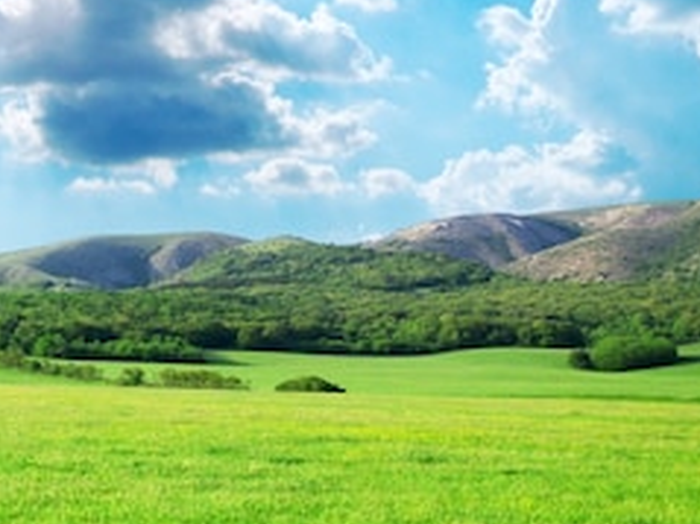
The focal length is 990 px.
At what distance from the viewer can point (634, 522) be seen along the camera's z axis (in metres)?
17.9

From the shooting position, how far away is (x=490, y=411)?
5862 cm

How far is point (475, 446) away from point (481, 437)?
3.66 m

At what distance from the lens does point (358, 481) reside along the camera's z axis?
21.9 m

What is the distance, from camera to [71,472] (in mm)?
20925

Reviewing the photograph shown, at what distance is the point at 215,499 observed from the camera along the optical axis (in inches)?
699

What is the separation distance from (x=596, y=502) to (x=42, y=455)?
12708 millimetres

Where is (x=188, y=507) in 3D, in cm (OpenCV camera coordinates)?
(-276, 421, 1663)

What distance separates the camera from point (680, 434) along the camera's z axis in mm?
39853

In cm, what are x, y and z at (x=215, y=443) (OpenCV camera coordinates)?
(-403, 540, 2898)

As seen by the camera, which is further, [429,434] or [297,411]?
[297,411]

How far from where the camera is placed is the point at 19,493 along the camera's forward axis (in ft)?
56.4

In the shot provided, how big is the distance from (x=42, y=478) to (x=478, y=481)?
31.6 ft

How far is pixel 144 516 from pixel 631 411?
48.7 m

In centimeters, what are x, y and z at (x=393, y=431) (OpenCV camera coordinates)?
(145, 624, 3685)

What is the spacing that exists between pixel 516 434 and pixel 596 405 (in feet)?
108

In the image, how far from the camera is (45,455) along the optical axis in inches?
932

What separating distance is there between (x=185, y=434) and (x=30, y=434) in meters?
5.12

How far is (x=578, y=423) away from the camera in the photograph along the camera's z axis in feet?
152
